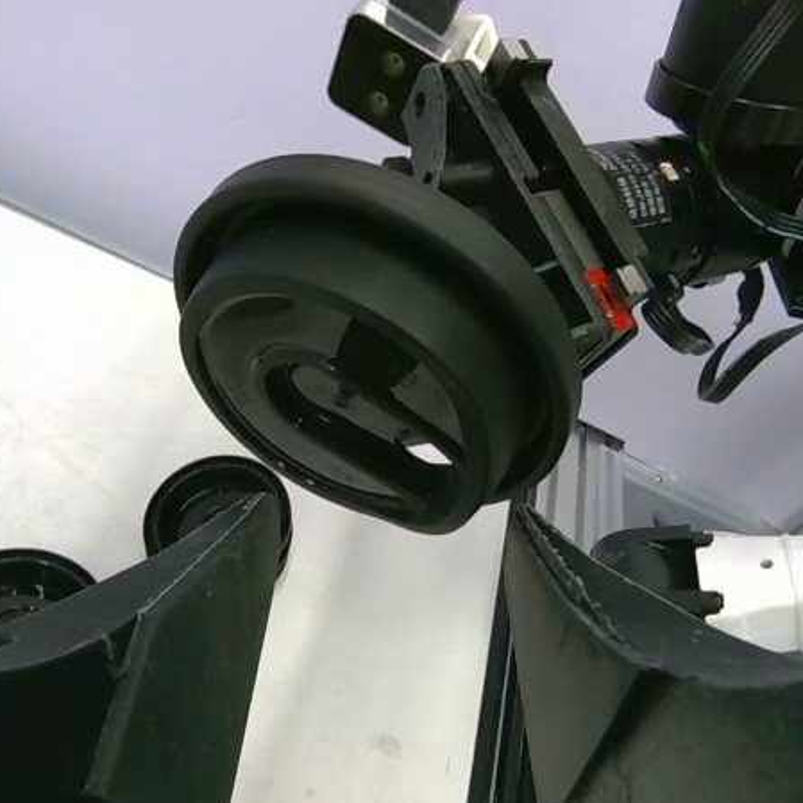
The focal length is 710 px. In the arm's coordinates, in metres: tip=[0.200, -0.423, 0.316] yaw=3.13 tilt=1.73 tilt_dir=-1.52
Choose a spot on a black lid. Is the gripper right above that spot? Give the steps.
Black lid: at (0, 587)
Spot straight below the gripper: (389, 516)
Offset right in the image: about -0.136 m
Offset up in the image: about 0.131 m, after correcting for the viewing angle (in raw pixels, the point is below the landing spot)
Image right, in the arm's axes = (cos(yaw), sin(yaw)) = (cos(3.13), sin(3.13)) = (-1.000, 0.012)
Image up, in the arm's axes = (-sin(yaw), cos(yaw)) = (-0.012, -1.000)
Move = offset right * image right + offset up * image up = -0.136 * (-1.000, 0.012) + 0.131 * (-0.012, -1.000) = (0.134, -0.133) m
Goal = tip + move = (0.200, -0.423) + (0.134, -0.133) = (0.334, -0.556) m
Length of the move = sqrt(0.134^2 + (-0.133)^2) = 0.189 m
Lined up (within 0.02 m)? 0.189 >= 0.02, so no
